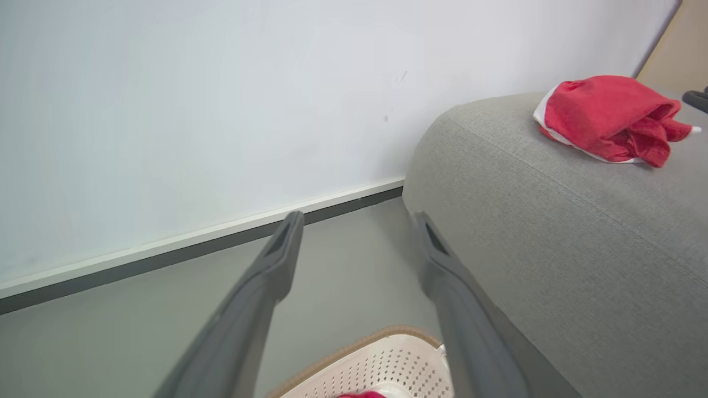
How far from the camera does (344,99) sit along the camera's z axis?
0.527m

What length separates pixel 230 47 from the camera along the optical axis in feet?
1.267

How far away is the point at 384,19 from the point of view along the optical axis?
1.534 feet

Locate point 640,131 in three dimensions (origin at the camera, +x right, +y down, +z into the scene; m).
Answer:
(0.374, -0.103, 0.330)

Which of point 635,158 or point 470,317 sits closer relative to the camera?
point 470,317

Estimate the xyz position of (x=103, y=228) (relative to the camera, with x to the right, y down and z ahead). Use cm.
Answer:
(-44.3, 3.2, 44.8)

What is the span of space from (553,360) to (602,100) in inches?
14.63

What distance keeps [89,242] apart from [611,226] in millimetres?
792

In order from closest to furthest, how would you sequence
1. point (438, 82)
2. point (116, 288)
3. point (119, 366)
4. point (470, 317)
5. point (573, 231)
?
point (470, 317)
point (573, 231)
point (119, 366)
point (116, 288)
point (438, 82)

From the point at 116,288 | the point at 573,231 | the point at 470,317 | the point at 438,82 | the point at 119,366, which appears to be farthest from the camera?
the point at 438,82

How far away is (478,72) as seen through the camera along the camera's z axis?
65.1cm

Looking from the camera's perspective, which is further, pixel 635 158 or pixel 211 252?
pixel 211 252

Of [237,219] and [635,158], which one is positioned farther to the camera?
[237,219]

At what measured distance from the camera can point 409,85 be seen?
57.9cm

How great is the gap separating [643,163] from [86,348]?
89.9 centimetres

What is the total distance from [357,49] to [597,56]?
0.920 metres

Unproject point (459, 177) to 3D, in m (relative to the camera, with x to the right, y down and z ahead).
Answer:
(0.178, -0.056, 0.454)

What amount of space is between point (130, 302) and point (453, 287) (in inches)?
24.79

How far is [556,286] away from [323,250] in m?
0.446

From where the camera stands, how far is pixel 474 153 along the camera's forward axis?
43.4cm

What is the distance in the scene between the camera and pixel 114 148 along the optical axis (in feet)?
1.275

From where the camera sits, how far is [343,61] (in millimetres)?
480

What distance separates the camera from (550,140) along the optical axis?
1.274 feet
